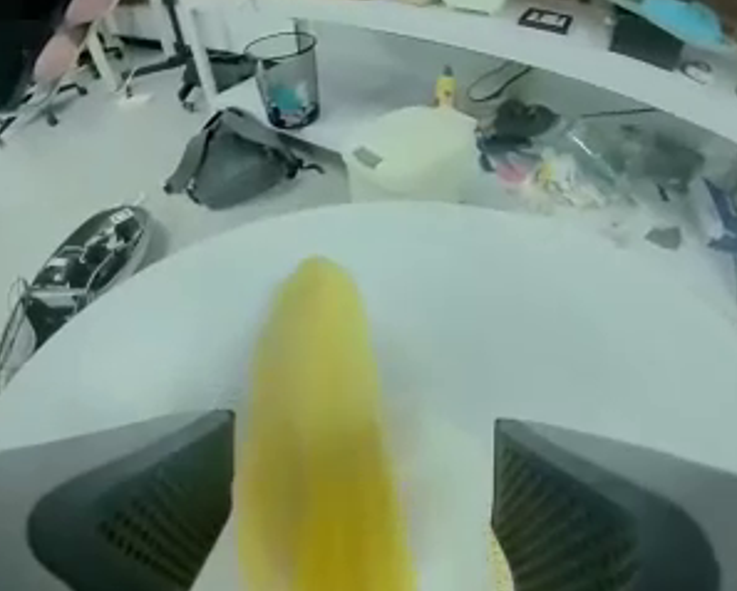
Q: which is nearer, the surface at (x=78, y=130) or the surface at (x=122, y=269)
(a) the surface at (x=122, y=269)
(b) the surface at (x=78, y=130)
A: (a)
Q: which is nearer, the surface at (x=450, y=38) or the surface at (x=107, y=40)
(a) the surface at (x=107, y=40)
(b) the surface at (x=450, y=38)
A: (b)
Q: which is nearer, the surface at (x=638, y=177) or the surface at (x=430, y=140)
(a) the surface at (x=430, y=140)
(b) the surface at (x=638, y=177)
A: (a)
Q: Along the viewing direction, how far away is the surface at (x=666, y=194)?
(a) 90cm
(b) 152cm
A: (a)
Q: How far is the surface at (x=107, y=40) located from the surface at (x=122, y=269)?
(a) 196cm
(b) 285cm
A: (b)
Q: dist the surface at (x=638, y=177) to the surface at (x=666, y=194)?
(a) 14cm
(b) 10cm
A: (b)
